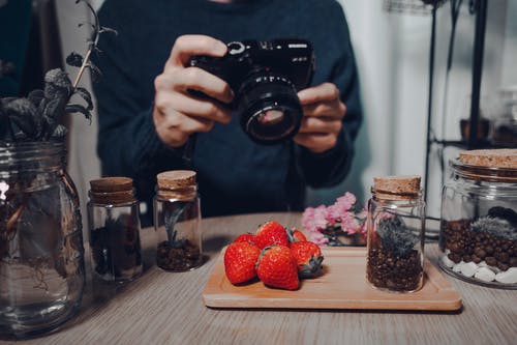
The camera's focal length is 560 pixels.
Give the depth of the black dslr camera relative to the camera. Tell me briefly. Roughly 56.4 cm.
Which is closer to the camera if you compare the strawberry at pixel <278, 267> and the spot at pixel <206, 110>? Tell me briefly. The strawberry at pixel <278, 267>, it seems.
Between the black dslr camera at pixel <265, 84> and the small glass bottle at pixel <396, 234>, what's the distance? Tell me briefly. About 19.6 cm apart.
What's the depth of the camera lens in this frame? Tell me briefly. I'd say 53.4 cm.
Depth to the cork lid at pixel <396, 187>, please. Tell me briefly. 47.8 cm or so.
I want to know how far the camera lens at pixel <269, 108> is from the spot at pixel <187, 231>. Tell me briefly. 15.1 cm or so.
